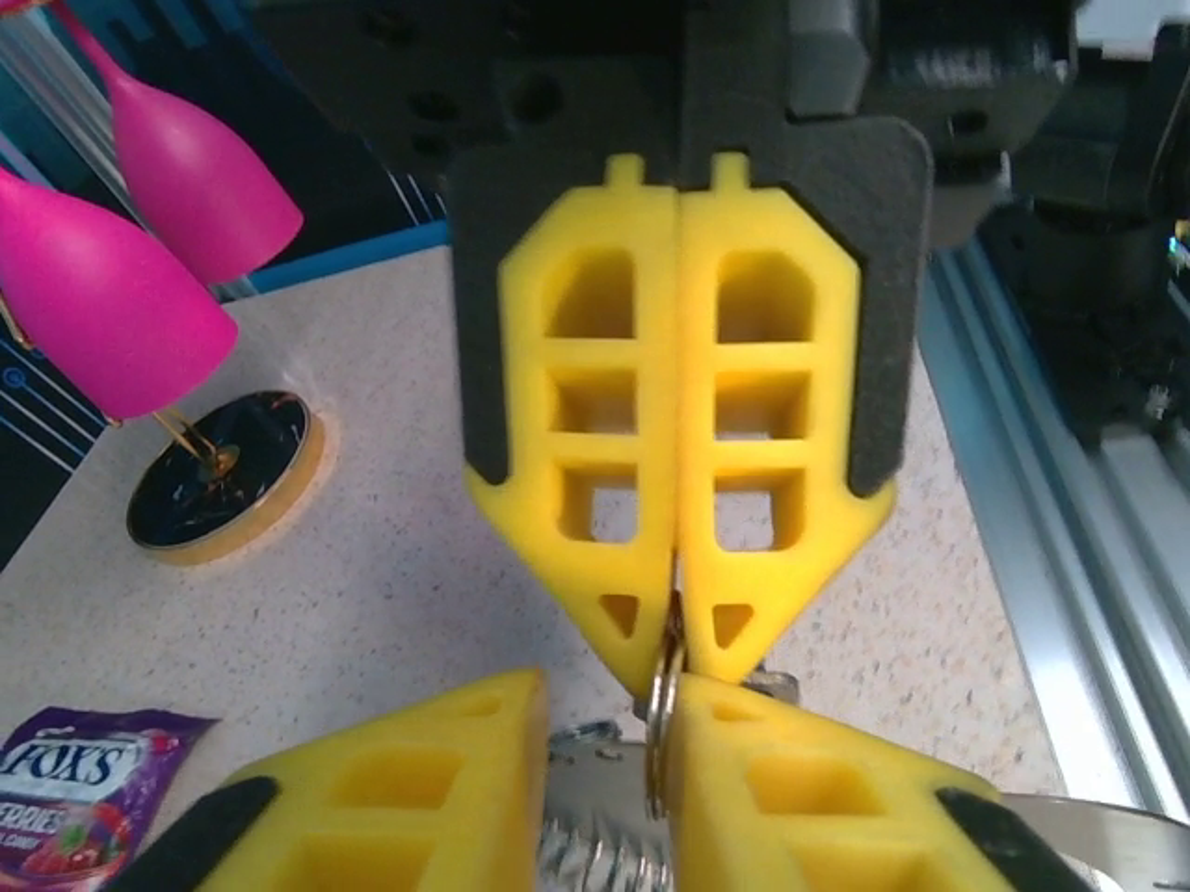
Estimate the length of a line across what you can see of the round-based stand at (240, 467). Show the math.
Real size ≈ 14.6 cm
Edges: (148, 548), (309, 408)
Size in the image = sqrt((309 - 148)^2 + (548 - 408)^2) = 213 px
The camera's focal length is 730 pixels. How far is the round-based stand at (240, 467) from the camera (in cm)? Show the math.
Distance from the camera = focal length * real size / size in the image = 730 * 14.6 / 213 = 50.0 cm
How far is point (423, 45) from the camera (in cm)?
8.5
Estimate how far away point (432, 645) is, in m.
0.395
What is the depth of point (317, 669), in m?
0.409
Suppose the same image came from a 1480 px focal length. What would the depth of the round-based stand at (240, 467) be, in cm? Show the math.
Distance from the camera = focal length * real size / size in the image = 1480 * 14.6 / 213 = 101.4 cm
